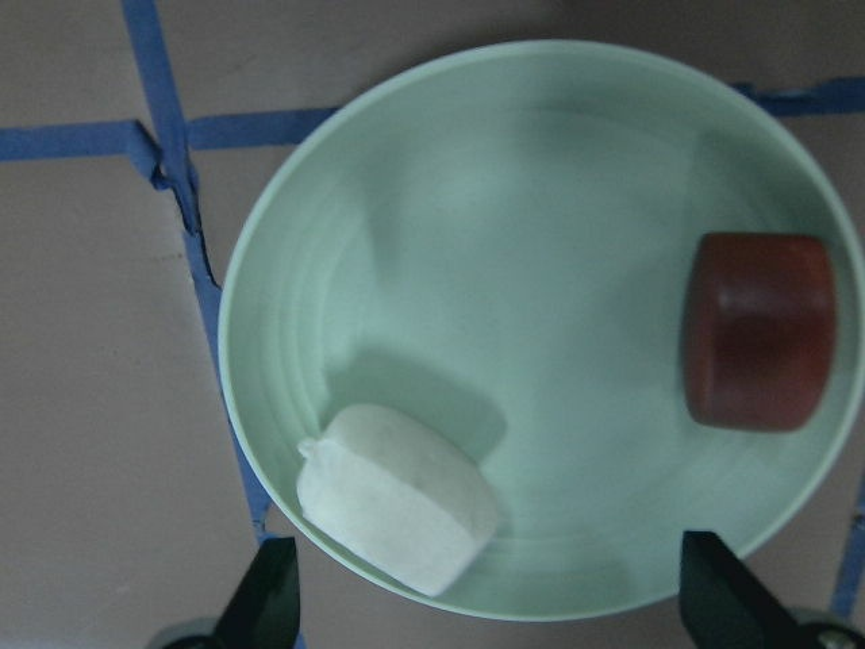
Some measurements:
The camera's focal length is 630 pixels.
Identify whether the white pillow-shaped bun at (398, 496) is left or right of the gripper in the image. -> Left.
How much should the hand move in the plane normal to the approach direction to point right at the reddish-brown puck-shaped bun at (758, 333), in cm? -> 7 centimeters right / 5 centimeters up.
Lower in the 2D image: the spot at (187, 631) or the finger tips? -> The spot at (187, 631).
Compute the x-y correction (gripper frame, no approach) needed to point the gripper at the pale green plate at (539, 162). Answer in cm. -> 2 centimeters right / 10 centimeters up.
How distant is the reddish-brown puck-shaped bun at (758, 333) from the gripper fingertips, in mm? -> 92 millimeters.
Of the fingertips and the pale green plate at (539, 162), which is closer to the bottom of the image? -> The fingertips.
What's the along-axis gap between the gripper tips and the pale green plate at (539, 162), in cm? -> 4 centimeters.
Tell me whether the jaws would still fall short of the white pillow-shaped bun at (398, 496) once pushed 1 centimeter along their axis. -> Yes.
